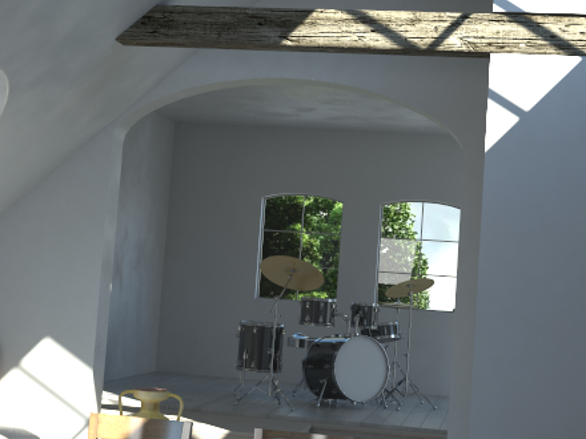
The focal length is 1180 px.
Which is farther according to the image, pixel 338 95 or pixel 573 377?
pixel 338 95

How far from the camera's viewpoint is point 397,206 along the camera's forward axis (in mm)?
13602

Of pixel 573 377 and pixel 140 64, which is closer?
pixel 573 377

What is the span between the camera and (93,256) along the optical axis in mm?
8679

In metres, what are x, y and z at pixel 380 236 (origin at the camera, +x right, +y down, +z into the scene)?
(1.00, 0.19, 13.60)

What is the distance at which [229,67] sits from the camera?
8604 millimetres

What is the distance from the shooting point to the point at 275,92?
1127 cm

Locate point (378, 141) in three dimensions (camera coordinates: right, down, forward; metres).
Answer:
(0.99, -0.90, 13.58)

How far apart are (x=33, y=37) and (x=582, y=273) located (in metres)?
3.42

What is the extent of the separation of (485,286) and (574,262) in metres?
0.53

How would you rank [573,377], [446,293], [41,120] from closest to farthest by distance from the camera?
1. [573,377]
2. [41,120]
3. [446,293]

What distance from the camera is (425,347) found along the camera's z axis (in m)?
13.3

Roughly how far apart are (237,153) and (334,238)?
4.99 ft

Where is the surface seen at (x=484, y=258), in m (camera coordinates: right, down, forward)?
(1.12, 0.23, 6.95)

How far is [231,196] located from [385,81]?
18.6ft

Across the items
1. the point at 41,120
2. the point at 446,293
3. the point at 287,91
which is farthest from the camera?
the point at 446,293

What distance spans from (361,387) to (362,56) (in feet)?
12.7

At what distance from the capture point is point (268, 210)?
45.5 feet

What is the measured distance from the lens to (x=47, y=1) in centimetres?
640

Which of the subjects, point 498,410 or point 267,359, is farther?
point 267,359

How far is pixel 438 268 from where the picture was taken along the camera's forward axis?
1348 centimetres

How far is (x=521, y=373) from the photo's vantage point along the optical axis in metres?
6.87

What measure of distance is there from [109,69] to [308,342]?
193 inches
